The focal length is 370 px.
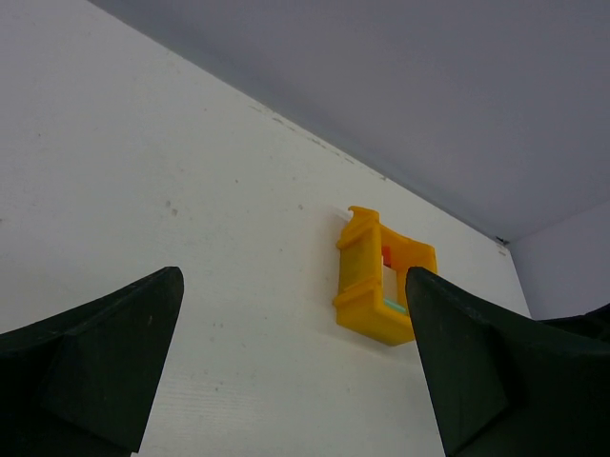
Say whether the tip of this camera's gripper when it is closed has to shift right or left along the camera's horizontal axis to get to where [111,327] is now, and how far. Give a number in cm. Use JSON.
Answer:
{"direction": "left", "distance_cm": 4.5}

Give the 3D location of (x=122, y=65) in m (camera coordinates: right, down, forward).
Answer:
(-0.221, -0.195, 0.431)

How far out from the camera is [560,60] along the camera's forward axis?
54.8 centimetres

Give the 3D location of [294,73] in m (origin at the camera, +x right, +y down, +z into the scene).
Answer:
(-0.026, -0.239, 0.562)

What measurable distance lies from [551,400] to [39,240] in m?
0.35

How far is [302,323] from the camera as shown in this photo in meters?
0.42

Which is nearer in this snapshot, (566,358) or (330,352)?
(566,358)

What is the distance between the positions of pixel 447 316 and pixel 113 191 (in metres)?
0.34

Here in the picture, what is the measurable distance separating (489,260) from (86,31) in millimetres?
814

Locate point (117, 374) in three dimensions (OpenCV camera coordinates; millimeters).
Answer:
(-53, 39, 101)

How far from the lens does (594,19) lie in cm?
50.4

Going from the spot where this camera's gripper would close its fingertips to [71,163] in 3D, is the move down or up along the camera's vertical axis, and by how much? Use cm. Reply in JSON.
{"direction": "up", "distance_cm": 8.8}

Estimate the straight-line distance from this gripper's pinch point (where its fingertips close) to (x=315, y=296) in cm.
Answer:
31.1

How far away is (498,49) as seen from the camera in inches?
20.99

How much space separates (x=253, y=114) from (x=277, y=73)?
8.1 centimetres

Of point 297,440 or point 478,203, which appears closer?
point 297,440

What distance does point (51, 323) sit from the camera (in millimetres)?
89

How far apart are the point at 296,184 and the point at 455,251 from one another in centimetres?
38.2

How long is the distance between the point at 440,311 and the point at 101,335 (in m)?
0.09

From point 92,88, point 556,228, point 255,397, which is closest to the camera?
point 255,397

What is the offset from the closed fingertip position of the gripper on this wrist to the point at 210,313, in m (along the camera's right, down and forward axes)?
(-0.090, 0.056, 0.213)

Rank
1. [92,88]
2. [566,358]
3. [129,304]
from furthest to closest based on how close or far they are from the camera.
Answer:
1. [92,88]
2. [129,304]
3. [566,358]

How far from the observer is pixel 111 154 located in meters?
0.37

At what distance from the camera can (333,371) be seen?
42.0 cm

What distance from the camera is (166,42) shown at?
0.51 metres

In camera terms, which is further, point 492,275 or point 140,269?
point 492,275

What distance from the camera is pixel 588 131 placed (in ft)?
2.15
